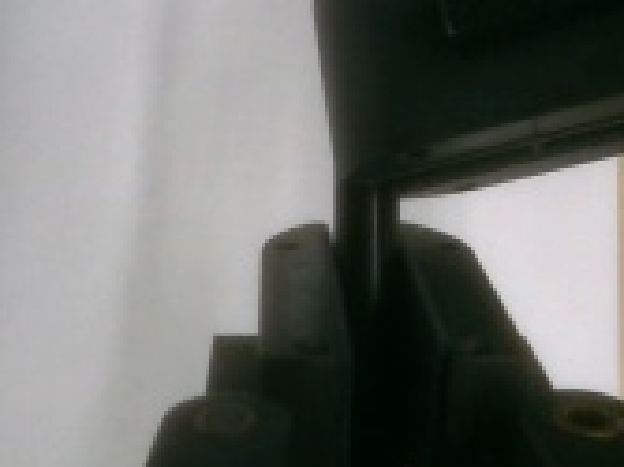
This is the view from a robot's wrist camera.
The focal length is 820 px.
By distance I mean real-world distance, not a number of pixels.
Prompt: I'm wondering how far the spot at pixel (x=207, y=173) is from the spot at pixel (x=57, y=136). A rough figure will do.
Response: About 4 cm apart.

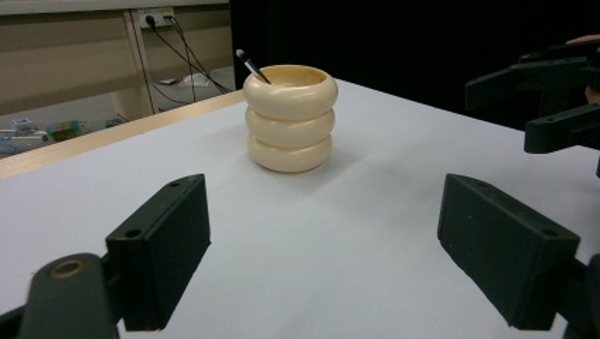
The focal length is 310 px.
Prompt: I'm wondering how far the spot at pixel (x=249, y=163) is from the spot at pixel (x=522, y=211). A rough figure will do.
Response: About 31 cm apart.

